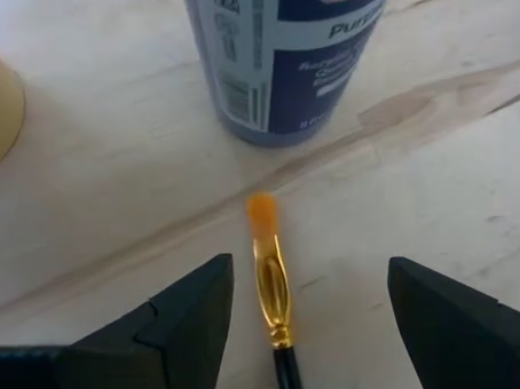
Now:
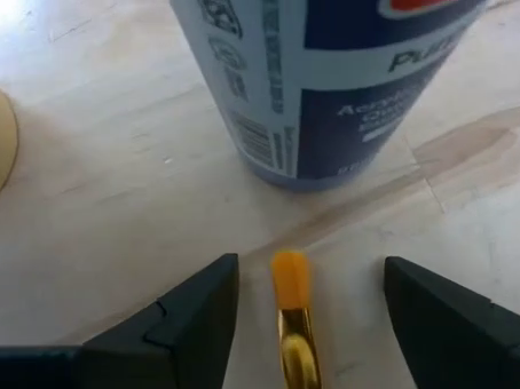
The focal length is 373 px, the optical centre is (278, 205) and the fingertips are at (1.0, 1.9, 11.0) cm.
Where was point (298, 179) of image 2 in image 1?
[268, 132]
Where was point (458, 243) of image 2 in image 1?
[393, 185]
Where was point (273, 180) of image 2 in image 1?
[247, 137]
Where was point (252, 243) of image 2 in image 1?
[230, 190]
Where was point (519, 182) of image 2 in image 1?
[440, 139]
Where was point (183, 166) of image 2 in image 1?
[171, 129]
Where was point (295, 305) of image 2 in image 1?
[267, 235]
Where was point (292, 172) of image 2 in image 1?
[264, 125]
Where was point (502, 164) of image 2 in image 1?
[427, 125]
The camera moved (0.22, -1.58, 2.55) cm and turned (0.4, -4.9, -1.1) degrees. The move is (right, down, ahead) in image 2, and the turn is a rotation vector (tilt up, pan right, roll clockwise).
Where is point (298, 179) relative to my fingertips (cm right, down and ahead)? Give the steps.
In image 1: (268, 132)
Lens distortion: small
Without the rotation = (268, 132) rotated by (-0.4, 4.9, 1.1) degrees = (301, 135)
Disparity in y = 135 − 179 = -44 px
Pixels from centre = 135 − 205 = -70 px
Depth = (focal length × move down − pixels from centre × move ahead) / disparity = (373 × (-1.58) − (-70) × 2.55) / (-44) = (-589.34 − (-178.5)) / (-44) = -410.84 / (-44) = 9.3 cm
Right of the camera = (x − centre x) × depth / focal length = (298 − 278) × 9.3 / 373 = 0.5 cm
Down from the camera = (y − centre y) × depth / focal length = (179 − 205) × 9.3 / 373 = -0.6 cm
From the fingertips = (right, down, depth) − fingertips = (0.5, -0.6, 9.3) − (1.0, 1.9, 11.0) = (-0.5, -2.5, -1.7) cm
Would the fingertips close on that exact spot? no
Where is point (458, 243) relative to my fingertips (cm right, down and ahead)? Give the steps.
In image 1: (393, 185)
Lens distortion: small
Without the rotation = (393, 185) rotated by (-0.4, 4.9, 1.1) degrees = (429, 190)
Disparity in y = 190 − 243 = -53 px
Pixels from centre = 190 − 205 = -15 px
Depth = (focal length × move down − pixels from centre × move ahead) / disparity = (373 × (-1.58) − (-15) × 2.55) / (-53) = (-589.34 − (-38.25)) / (-53) = -551.09 / (-53) = 10.4 cm
Right of the camera = (x − centre x) × depth / focal length = (458 − 278) × 10.4 / 373 = 5.0 cm
Down from the camera = (y − centre y) × depth / focal length = (243 − 205) × 10.4 / 373 = 1.1 cm
From the fingertips = (right, down, depth) − fingertips = (5.0, 1.1, 10.4) − (1.0, 1.9, 11.0) = (4.0, -0.8, -0.6) cm
Would the fingertips close on that exact spot? maybe
